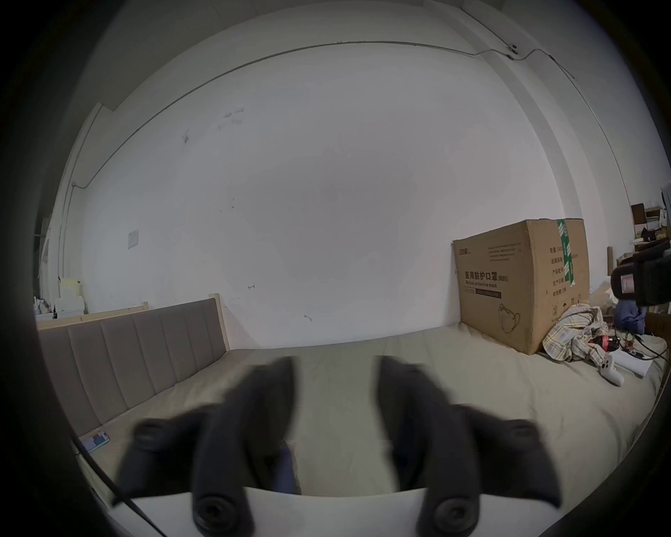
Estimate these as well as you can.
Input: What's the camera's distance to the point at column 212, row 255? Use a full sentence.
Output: The camera's distance to the point at column 212, row 255 comes out to 1.20 m.
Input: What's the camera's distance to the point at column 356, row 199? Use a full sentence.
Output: Looking through the camera, the point at column 356, row 199 is about 1.14 m away.
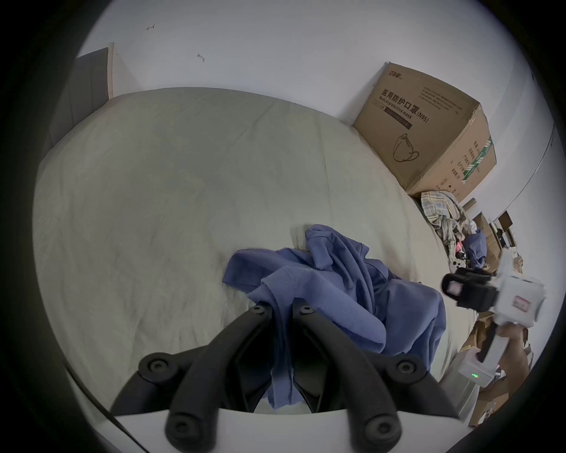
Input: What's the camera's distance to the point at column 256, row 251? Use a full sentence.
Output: The camera's distance to the point at column 256, row 251 comes out to 0.18 m.
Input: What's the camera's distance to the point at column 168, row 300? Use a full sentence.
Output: Looking through the camera, the point at column 168, row 300 is about 0.14 m away.
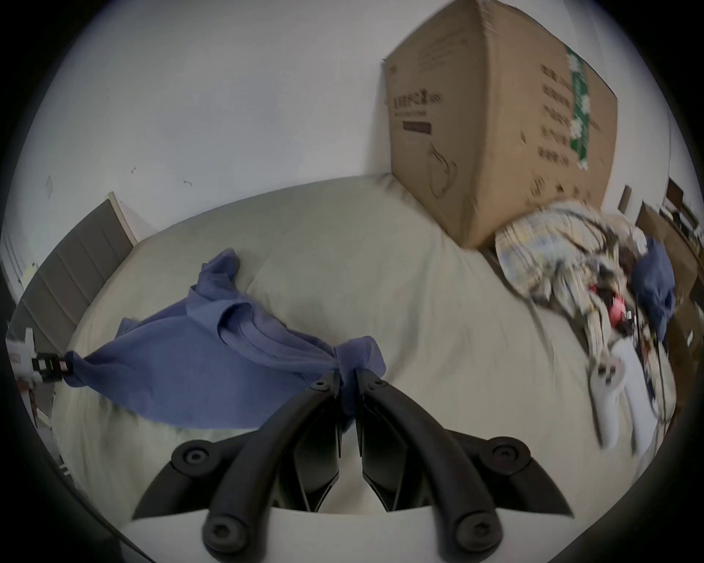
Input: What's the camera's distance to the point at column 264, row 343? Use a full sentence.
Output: The camera's distance to the point at column 264, row 343 comes out to 0.23 m.
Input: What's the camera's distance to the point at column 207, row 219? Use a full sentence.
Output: Looking through the camera, the point at column 207, row 219 is about 0.68 m away.
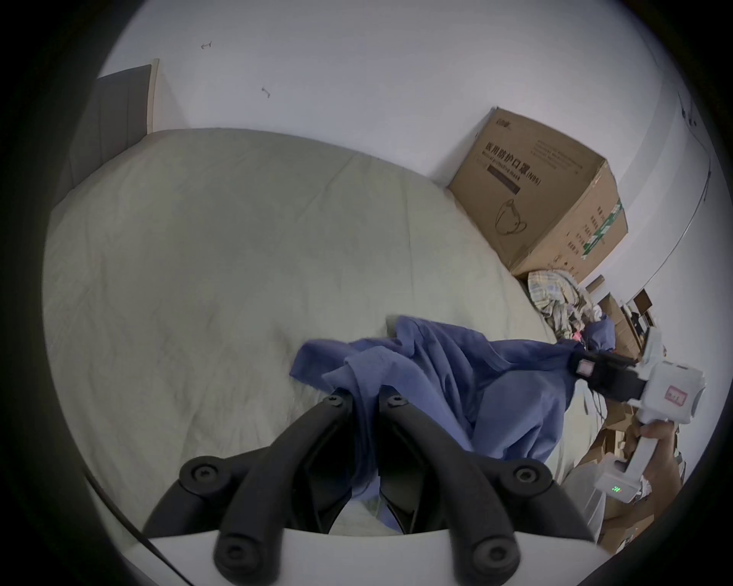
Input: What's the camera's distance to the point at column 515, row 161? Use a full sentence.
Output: The camera's distance to the point at column 515, row 161 comes out to 0.57 m.
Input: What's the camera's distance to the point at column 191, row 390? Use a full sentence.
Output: Looking through the camera, the point at column 191, row 390 is about 0.15 m away.
